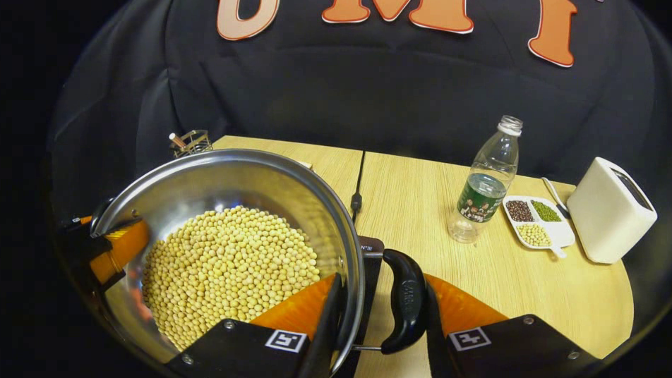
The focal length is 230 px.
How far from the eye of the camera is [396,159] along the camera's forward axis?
1.792 ft

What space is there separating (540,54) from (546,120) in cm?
23.1

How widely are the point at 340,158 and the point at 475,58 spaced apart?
0.46 m

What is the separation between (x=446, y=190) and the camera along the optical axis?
0.43 meters

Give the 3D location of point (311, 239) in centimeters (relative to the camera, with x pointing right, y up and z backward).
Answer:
(-2.4, -5.3, -20.6)

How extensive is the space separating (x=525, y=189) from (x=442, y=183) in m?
0.23

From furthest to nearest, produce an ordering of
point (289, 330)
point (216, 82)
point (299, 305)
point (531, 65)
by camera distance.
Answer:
point (216, 82), point (531, 65), point (299, 305), point (289, 330)

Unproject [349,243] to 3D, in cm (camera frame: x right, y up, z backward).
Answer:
(0.8, -4.0, -14.0)

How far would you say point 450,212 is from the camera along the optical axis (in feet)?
1.26

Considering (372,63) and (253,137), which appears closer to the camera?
(372,63)

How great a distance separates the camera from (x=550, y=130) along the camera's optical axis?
0.42 meters

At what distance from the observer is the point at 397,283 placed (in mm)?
121

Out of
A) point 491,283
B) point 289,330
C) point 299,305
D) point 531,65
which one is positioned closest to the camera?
point 289,330

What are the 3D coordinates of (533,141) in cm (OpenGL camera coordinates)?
(57.8, 15.8, -46.4)

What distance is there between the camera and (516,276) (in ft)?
0.81

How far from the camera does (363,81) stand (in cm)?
52.0

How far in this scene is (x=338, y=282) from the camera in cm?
13.0

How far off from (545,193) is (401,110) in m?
0.47

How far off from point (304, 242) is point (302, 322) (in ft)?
0.41

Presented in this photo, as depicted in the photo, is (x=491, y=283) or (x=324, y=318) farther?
(x=491, y=283)

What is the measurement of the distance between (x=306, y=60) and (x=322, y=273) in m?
0.58

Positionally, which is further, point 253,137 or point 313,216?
point 253,137

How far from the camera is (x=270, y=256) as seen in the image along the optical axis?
0.20 metres
